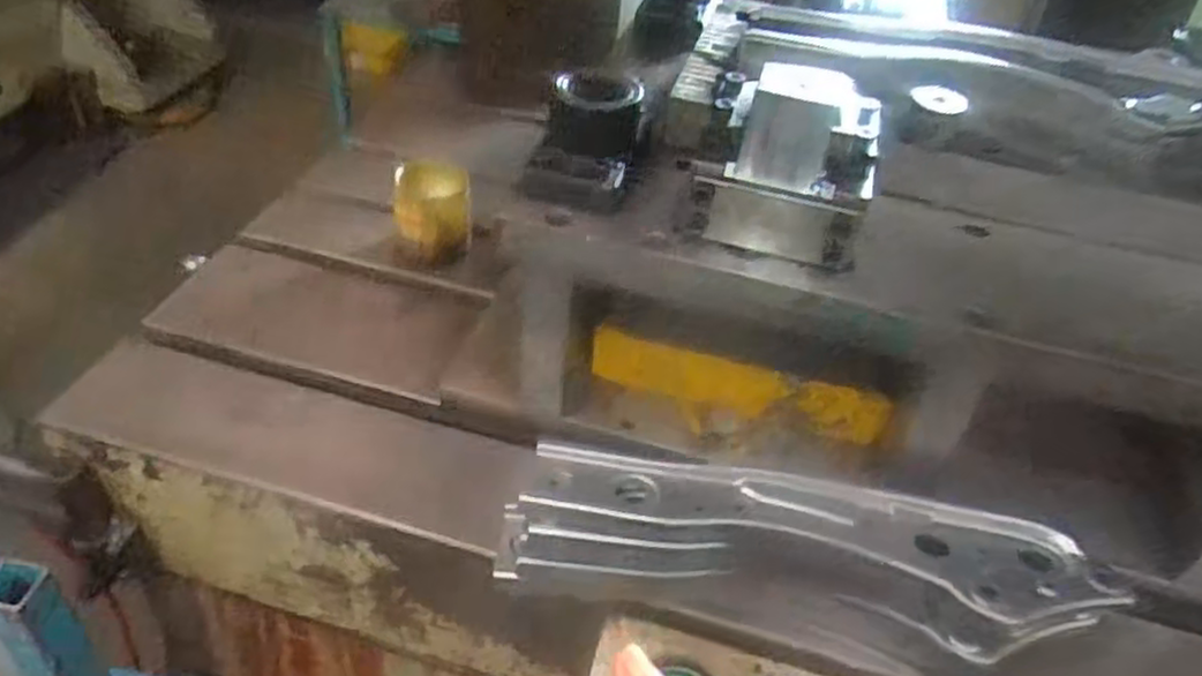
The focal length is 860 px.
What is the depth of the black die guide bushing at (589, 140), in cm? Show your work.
Edge pixels: (601, 68), (568, 207)
Physical span ≈ 11.0 cm
Span in pixels = √((601 − 568)² + (207 − 68)²) = 143 px
Distance = focal length × physical span / span in pixels = 860 × 11.0 / 143 = 66.2 cm
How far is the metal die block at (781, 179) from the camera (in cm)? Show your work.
Edge pixels: (813, 66), (768, 257)
Physical span ≈ 14.6 cm
Span in pixels = √((813 − 768)² + (257 − 66)²) = 196 px
Distance = focal length × physical span / span in pixels = 860 × 14.6 / 196 = 64.1 cm
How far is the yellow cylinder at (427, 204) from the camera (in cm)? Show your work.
Edge pixels: (432, 160), (432, 261)
Physical span ≈ 11.2 cm
Span in pixels = 261 − 160 = 101 px
Distance = focal length × physical span / span in pixels = 860 × 11.2 / 101 = 95.4 cm
